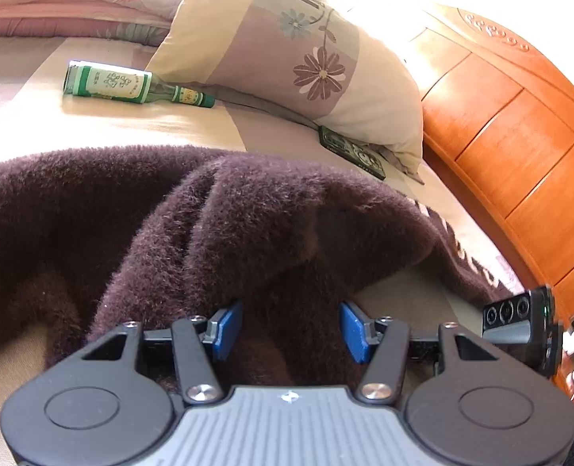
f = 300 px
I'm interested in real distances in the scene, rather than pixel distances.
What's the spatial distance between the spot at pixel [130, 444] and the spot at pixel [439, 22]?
Roughly 1.432 metres in a straight line.
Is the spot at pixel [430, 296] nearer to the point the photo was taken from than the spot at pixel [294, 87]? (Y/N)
Y.
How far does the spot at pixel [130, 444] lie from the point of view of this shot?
Approximately 0.042 metres.
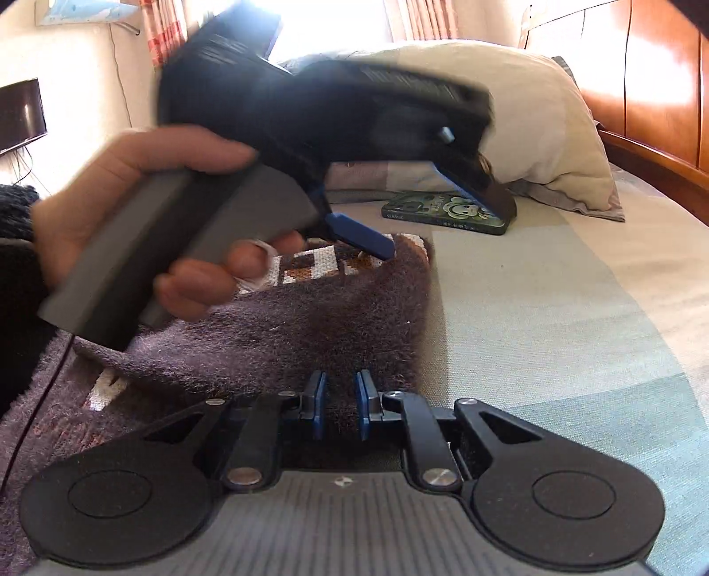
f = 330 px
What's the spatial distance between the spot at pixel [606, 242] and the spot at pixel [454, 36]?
Roughly 2.137 metres in a straight line.
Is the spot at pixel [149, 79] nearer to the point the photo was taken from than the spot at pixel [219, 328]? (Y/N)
N.
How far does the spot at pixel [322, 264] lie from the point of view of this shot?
Approximately 0.267 metres.
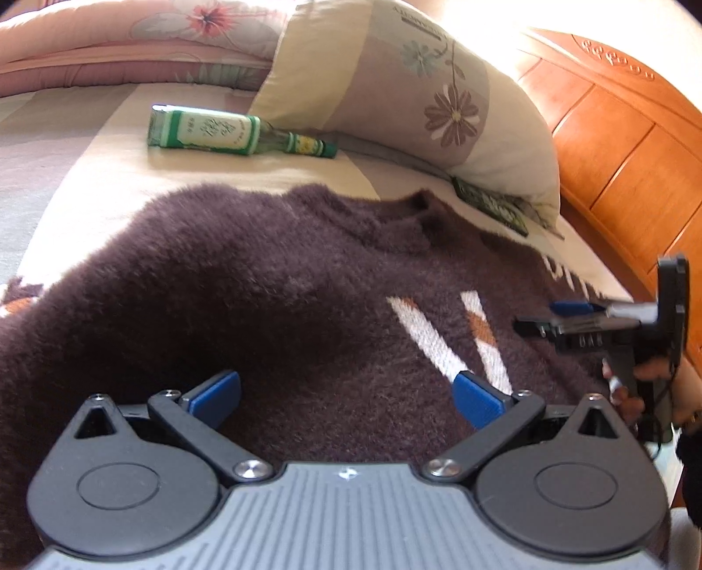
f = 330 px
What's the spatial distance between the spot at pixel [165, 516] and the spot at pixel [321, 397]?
Roughly 0.126 metres in a straight line.
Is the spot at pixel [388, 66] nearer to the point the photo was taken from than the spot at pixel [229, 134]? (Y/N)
N.
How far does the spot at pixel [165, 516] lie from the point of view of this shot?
Approximately 0.039 metres.
